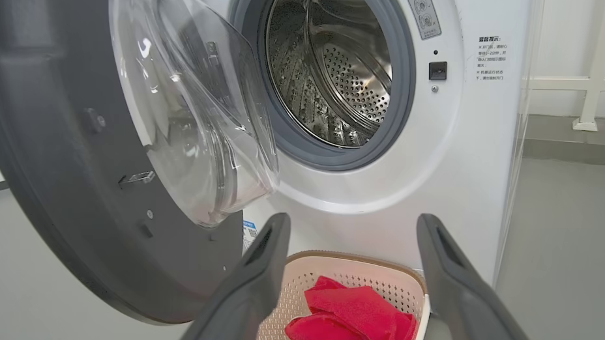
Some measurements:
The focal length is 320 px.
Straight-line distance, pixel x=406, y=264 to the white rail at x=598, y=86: 864 mm.
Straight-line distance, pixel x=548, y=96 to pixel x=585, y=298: 713 mm.
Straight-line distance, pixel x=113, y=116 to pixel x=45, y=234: 82 mm.
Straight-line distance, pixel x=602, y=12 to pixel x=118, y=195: 1211 mm.
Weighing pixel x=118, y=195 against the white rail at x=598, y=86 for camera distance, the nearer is pixel x=118, y=195.
